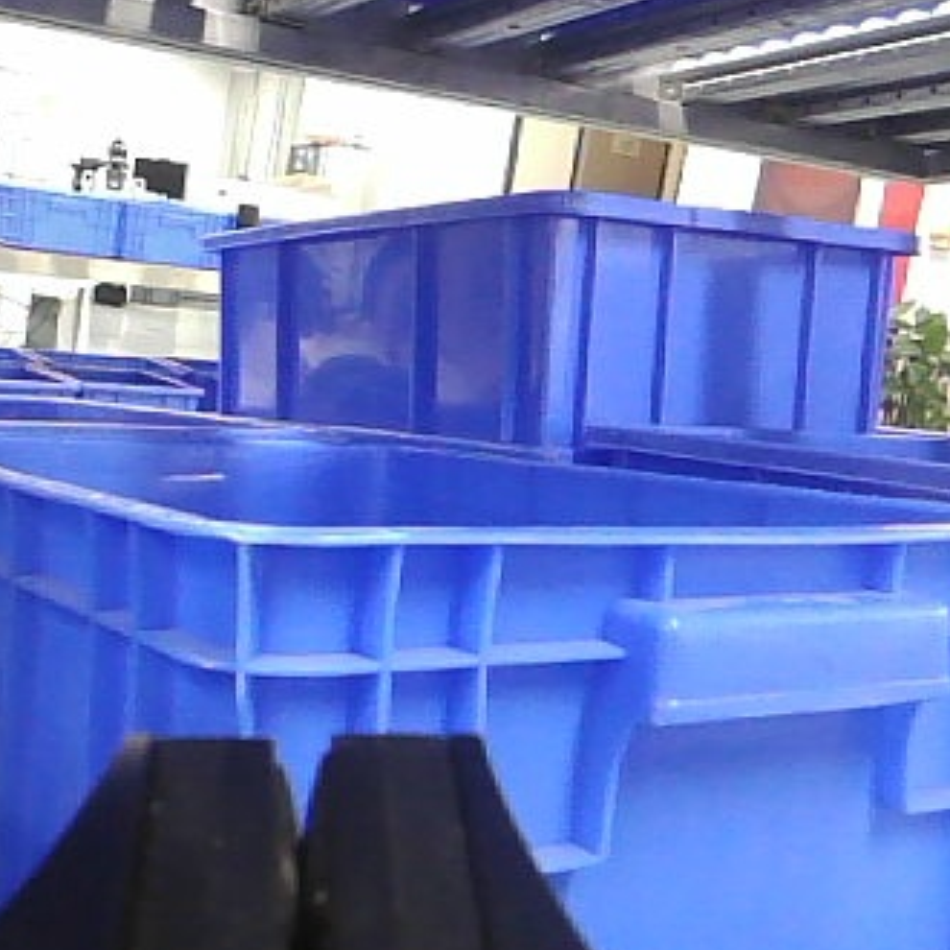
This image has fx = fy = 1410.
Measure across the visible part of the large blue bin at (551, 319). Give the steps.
True span: about 50.4 cm
Opposite edges: (223, 319), (885, 319)
Span in the image = 885 - 223 = 662 px
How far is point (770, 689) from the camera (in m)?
0.349
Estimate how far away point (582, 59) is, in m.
1.247
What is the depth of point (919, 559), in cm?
39.4
